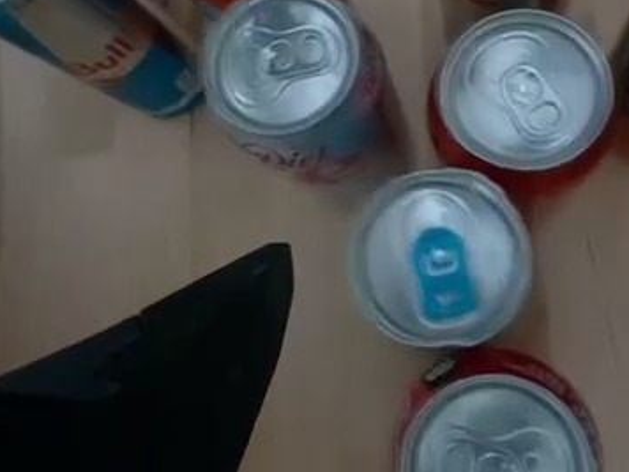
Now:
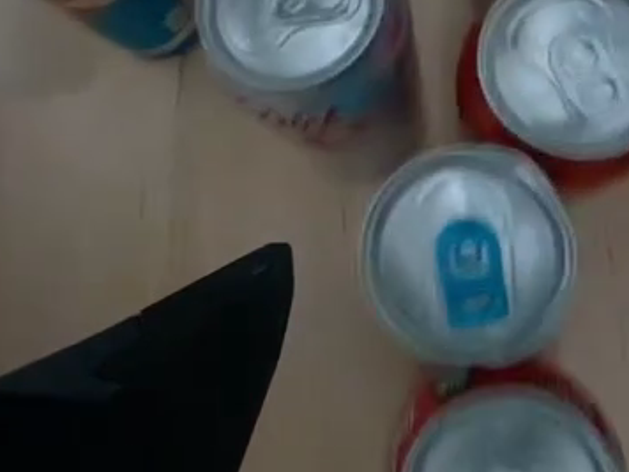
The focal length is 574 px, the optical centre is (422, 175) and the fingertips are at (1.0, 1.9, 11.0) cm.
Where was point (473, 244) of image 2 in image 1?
[443, 249]
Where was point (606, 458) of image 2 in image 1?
[575, 424]
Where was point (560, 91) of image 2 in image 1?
[512, 116]
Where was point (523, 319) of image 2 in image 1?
[487, 307]
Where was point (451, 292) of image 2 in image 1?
[426, 290]
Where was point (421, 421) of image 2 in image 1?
[416, 407]
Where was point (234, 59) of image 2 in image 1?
[237, 112]
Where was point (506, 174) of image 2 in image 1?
[467, 189]
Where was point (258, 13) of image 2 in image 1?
[255, 72]
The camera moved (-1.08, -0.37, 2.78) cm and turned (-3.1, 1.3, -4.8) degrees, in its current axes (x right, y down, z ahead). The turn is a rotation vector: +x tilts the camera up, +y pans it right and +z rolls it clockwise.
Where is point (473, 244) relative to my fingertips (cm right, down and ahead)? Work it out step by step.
Match in image 1: (443, 249)
Lens distortion: small
Corrected for the turn = (443, 249) rotated by (3.1, -1.3, 4.8) degrees = (425, 219)
Disparity in x = 425 - 473 = -48 px
Pixels from centre = 425 - 422 = 3 px
Depth = (focal length * move right - pixels from centre * move ahead) / disparity = (574 * (-1.08) - 3 * 2.78) / (-48) = (-619.92 - 8.34) / (-48) = -628.26 / (-48) = 13.1 cm
Right of the camera = (x - centre x) * depth / focal length = (473 - 422) * 13.1 / 574 = 1.2 cm
Down from the camera = (y - centre y) * depth / focal length = (244 - 175) * 13.1 / 574 = 1.6 cm
From the fingertips = (right, down, depth) - fingertips = (1.2, 1.6, 13.1) - (1.0, 1.9, 11.0) = (0.2, -0.3, 2.1) cm
Between the fingers? no
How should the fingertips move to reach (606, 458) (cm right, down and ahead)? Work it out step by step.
Match in image 1: (575, 424)
Lens distortion: small
Corrected for the turn = (575, 424) rotated by (3.1, -1.3, 4.8) degrees = (538, 398)
Disparity in x = 538 - 606 = -68 px
Pixels from centre = 538 - 422 = 116 px
Depth = (focal length * move right - pixels from centre * move ahead) / disparity = (574 * (-1.08) - 116 * 2.78) / (-68) = (-619.92 - 322.48) / (-68) = -942.4 / (-68) = 13.9 cm
Right of the camera = (x - centre x) * depth / focal length = (606 - 422) * 13.9 / 574 = 4.5 cm
Down from the camera = (y - centre y) * depth / focal length = (458 - 175) * 13.9 / 574 = 6.9 cm
From the fingertips = (right, down, depth) - fingertips = (4.5, 6.9, 13.9) - (1.0, 1.9, 11.0) = (3.5, 5.0, 2.9) cm
Between the fingers? no
